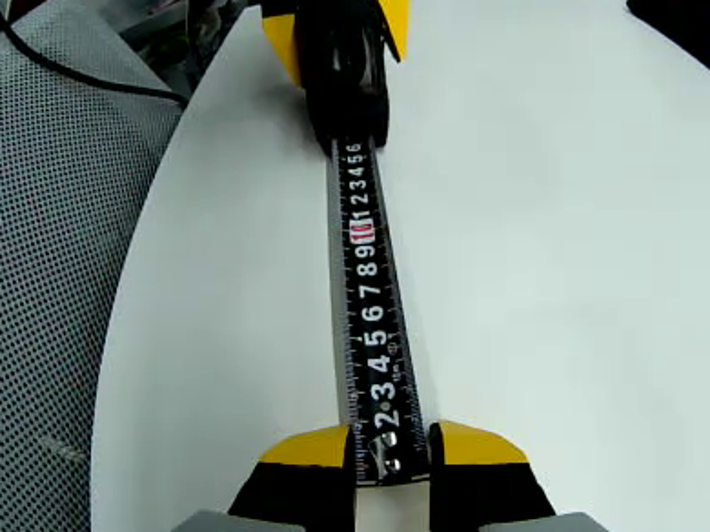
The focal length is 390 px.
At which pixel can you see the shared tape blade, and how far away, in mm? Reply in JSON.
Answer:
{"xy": [366, 299], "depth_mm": 150}

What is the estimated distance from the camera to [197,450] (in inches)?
5.31

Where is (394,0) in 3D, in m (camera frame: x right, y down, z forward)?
(0.019, -0.150, 0.182)

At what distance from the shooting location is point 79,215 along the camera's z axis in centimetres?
19.9

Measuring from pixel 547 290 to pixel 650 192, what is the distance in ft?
0.340

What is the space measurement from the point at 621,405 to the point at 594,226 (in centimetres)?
9.1

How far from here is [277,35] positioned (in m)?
0.196

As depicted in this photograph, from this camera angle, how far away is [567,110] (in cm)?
21.8

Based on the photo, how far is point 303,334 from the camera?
0.520 feet

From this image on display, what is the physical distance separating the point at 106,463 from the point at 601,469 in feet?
0.675

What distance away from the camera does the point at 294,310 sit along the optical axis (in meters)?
0.165

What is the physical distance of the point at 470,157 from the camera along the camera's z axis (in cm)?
20.3

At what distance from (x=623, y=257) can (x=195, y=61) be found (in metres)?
1.409

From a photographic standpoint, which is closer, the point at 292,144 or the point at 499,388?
the point at 499,388

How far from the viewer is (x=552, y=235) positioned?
0.168 meters

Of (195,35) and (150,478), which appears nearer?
(150,478)

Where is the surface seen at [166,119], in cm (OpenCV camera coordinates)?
(-15.9, -11.7, 27.7)

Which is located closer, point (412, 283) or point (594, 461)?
point (594, 461)
